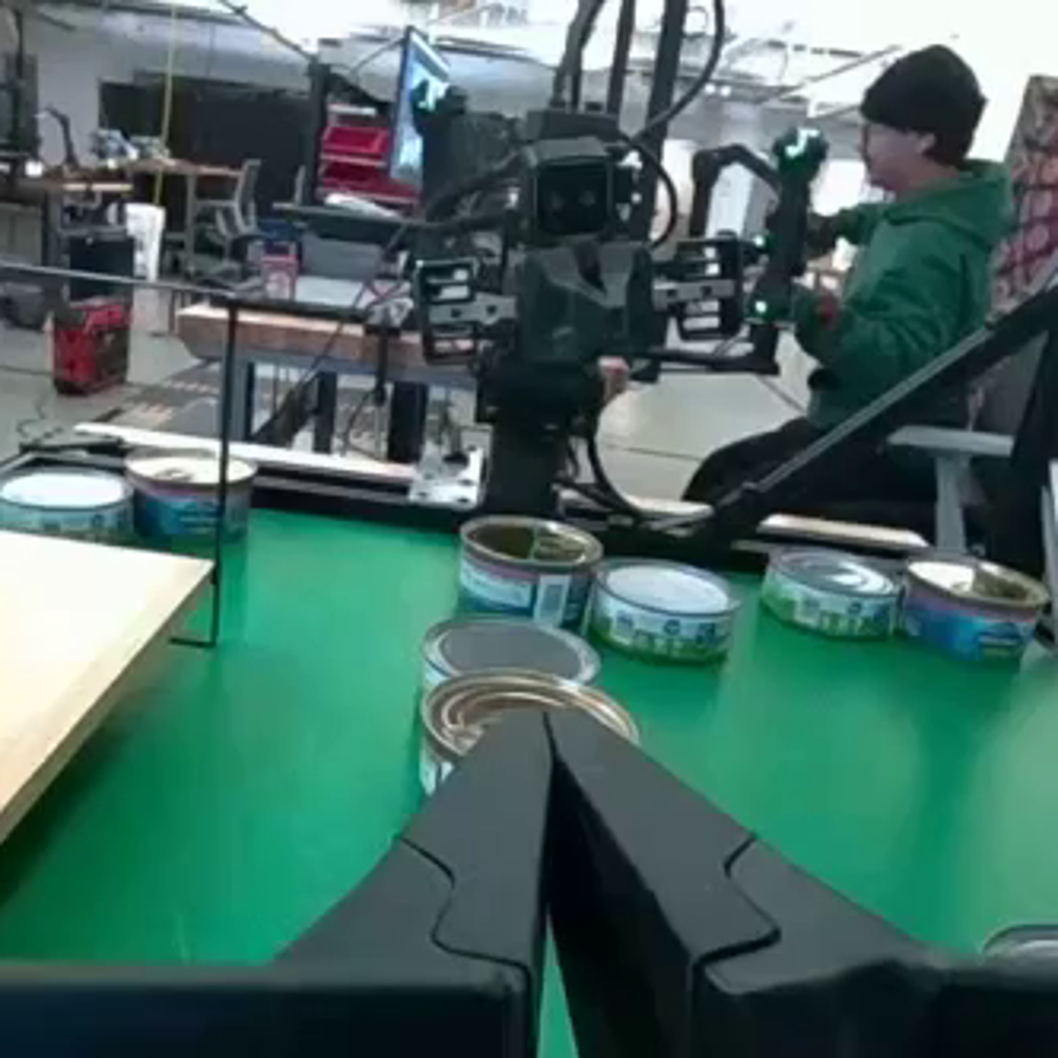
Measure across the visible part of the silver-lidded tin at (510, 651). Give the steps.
Actual size: about 8.3 cm
Endpoints: (423, 653), (591, 650)
Size in the image = sqrt((591 - 423)^2 + (653 - 650)^2) = 168 px
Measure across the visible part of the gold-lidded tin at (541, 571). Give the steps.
Actual size: about 7.5 cm
Endpoints: (463, 558), (589, 579)
Size in the image = sqrt((589 - 463)^2 + (579 - 558)^2) = 128 px
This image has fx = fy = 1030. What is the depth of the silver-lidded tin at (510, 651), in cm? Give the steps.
Distance from the camera = focal length * actual size / size in the image = 1030 * 8.3 / 168 = 50.9 cm
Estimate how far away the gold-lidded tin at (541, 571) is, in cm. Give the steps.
Distance from the camera = focal length * actual size / size in the image = 1030 * 7.5 / 128 = 60.4 cm
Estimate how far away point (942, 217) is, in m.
1.76
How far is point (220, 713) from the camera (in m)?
0.48
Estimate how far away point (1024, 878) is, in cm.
42.7
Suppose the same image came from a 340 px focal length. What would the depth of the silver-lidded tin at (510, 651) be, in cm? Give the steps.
Distance from the camera = focal length * actual size / size in the image = 340 * 8.3 / 168 = 16.8 cm
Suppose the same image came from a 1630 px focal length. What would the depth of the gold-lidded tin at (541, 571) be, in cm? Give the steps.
Distance from the camera = focal length * actual size / size in the image = 1630 * 7.5 / 128 = 95.5 cm
